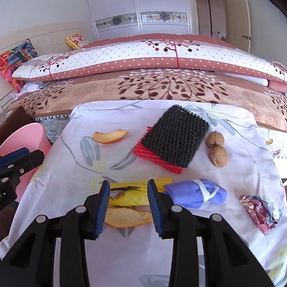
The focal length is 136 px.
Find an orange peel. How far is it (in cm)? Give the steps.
Pixel: (110, 136)
Opposite edges: (92, 139), (126, 135)
Apparent size = sqrt((126 - 92)^2 + (139 - 135)^2) = 34 px
Actual size ≈ 6.5 cm
Depth = focal length * actual size / apparent size = 136 * 6.5 / 34 = 26.0 cm
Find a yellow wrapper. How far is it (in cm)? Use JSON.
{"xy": [128, 196], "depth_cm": 16.5}
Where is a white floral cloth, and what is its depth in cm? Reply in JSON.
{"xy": [68, 165], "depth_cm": 23.9}
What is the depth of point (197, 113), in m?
0.26
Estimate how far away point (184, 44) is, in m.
0.39
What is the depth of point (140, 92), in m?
0.37
